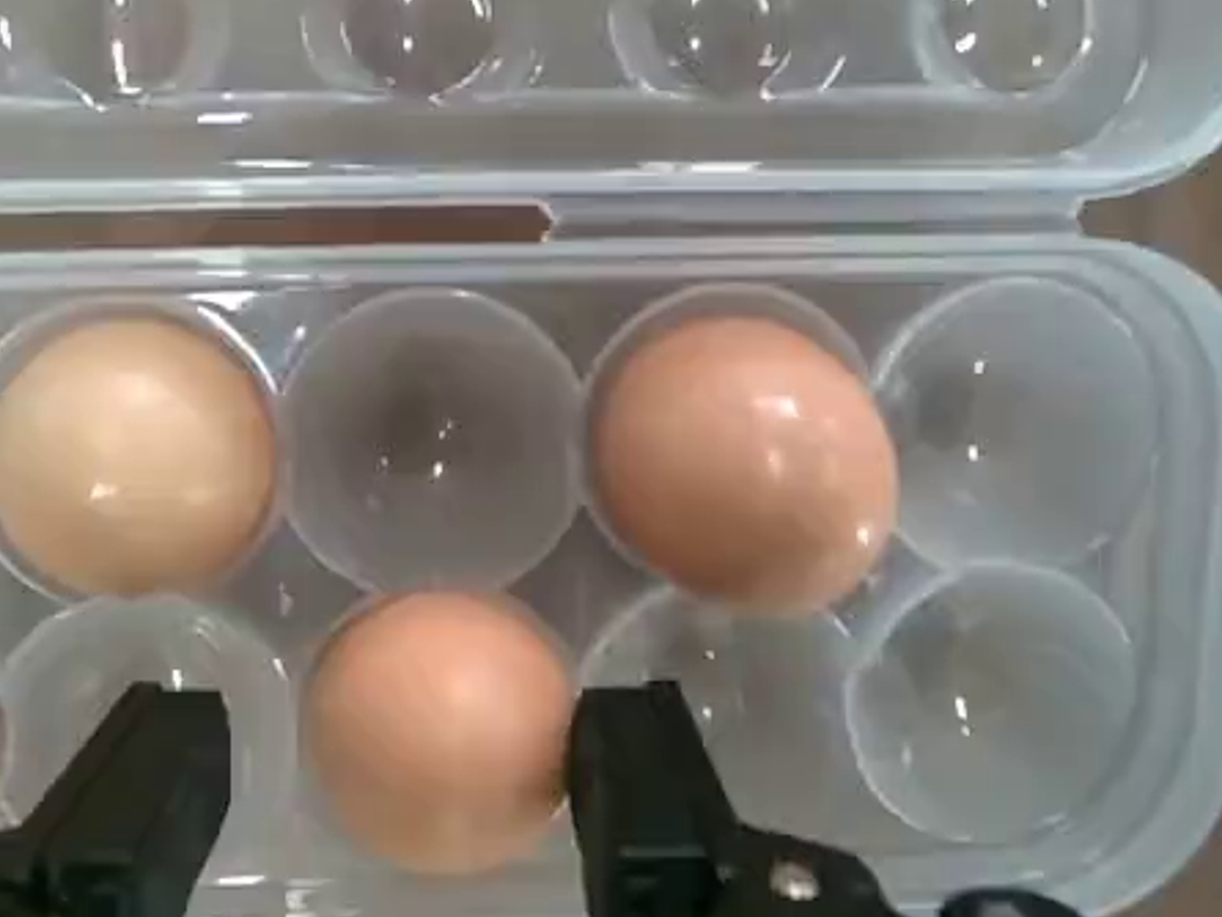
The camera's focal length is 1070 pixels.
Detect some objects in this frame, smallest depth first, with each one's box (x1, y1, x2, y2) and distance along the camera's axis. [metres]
1. brown egg: [305, 593, 574, 876], 0.147 m
2. brown egg: [590, 316, 898, 615], 0.150 m

